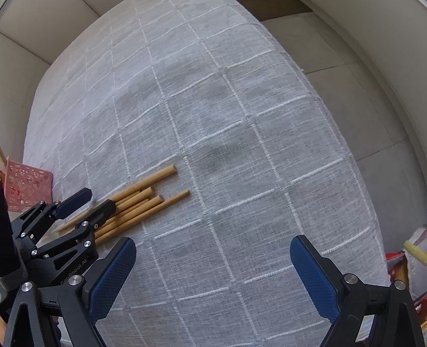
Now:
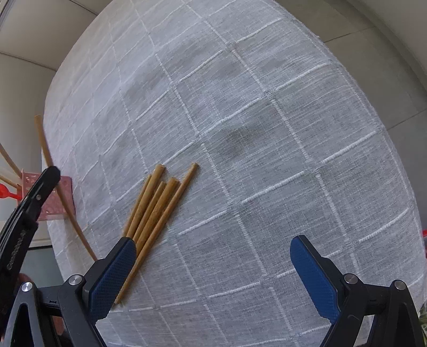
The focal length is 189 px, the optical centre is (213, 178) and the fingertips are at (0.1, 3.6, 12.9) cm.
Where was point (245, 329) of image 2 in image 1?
[213, 332]
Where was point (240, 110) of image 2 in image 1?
[223, 130]
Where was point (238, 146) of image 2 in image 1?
[217, 162]
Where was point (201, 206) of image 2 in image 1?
[178, 213]
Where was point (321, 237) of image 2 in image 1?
[286, 248]
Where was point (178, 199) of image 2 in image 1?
[156, 205]
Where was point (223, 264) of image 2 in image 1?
[194, 269]
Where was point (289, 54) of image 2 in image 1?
[274, 84]
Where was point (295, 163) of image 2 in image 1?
[266, 181]
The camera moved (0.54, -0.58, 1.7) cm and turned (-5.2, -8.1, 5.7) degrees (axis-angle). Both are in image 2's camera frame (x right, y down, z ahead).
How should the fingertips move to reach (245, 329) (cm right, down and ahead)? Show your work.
In image 1: (213, 332)
Lens distortion: significant, but it mostly cancels in the depth
Corrected for the turn = (213, 332) rotated by (5.2, 8.1, -5.7) degrees = (253, 305)
Disparity in y = 305 - 329 = -24 px
Pixels from centre = 305 - 178 = 127 px
Depth = (focal length · move down - pixels from centre · move ahead) / disparity = (189 · (-0.58) - 127 · 1.7) / (-24) = (-109.62 - 215.9) / (-24) = -325.52 / (-24) = 13.6 cm
Right of the camera ≈ 3.0 cm
Down from the camera ≈ 14.4 cm
Offset = (right, down, depth) - fingertips = (3.0, 14.4, 13.6) - (0.1, 3.6, 12.9) = (2.9, 10.8, 0.7) cm
Would closing now pinch that exact spot? no
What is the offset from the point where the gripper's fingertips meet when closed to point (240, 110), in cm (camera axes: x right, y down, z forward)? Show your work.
In image 1: (223, 130)
Lens distortion: small
Corrected for the turn = (223, 130) rotated by (5.2, 8.1, -5.7) degrees = (245, 108)
Disparity in x = 245 - 240 = 5 px, too small to triangulate
Depth ≈ 15.9 cm
Right of the camera ≈ 2.4 cm
Down from the camera ≈ -6.0 cm
Offset = (right, down, depth) - fingertips = (2.4, -6.0, 15.9) - (0.1, 3.6, 12.9) = (2.3, -9.6, 3.0) cm
Would closing now pinch that exact spot? no
